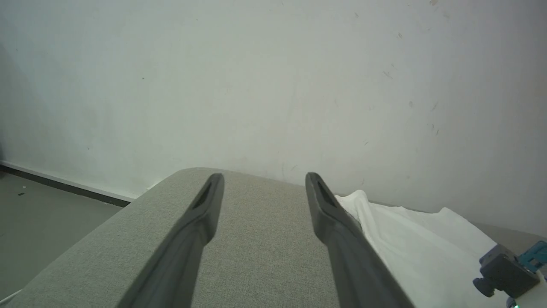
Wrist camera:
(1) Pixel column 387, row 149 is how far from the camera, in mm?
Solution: The depth is 627 mm.
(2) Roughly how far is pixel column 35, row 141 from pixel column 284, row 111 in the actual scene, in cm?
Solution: approx 117.6 cm
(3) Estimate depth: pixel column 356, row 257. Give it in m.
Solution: Estimated at 0.062 m.
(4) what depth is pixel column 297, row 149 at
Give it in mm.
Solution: Depth: 685 mm.
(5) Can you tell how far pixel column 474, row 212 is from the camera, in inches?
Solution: Approximately 25.1 in.
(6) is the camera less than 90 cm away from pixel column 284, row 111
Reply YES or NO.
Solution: YES
